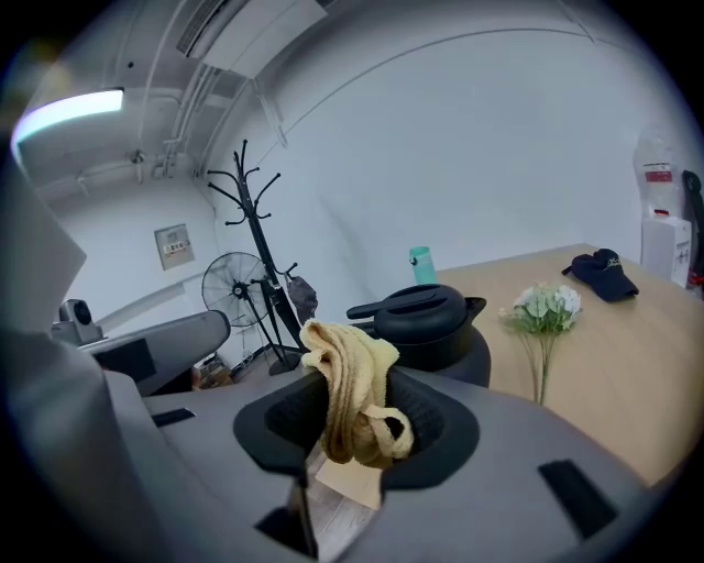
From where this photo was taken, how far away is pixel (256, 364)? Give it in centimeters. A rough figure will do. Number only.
217
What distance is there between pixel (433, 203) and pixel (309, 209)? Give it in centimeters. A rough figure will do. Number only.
91
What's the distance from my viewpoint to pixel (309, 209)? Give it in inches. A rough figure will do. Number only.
49
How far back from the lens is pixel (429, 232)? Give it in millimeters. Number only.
920
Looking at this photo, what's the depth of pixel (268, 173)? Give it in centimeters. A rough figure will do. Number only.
131
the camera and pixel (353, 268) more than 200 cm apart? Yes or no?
No.
